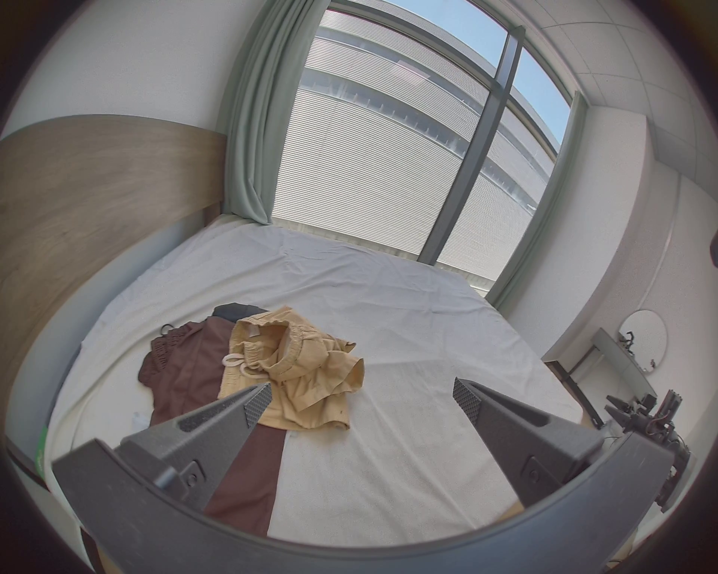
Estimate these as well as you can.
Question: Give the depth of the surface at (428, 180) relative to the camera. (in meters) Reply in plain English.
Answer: From the viewpoint of this photo, the surface at (428, 180) is 1.332 m away.

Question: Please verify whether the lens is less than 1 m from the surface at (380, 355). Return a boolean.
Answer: true

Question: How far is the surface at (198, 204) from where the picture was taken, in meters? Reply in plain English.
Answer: The surface at (198, 204) is at a depth of 0.739 m.

